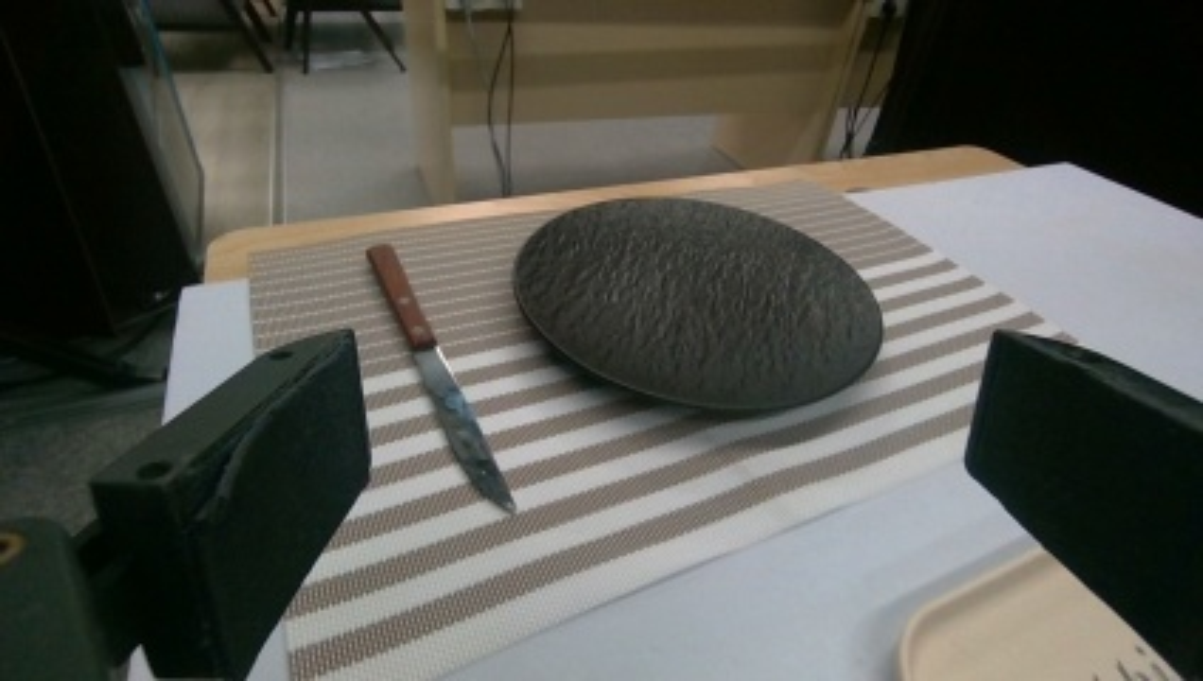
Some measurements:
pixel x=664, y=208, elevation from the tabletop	23 millimetres
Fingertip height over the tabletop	142 millimetres
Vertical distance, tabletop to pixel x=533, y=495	0 millimetres
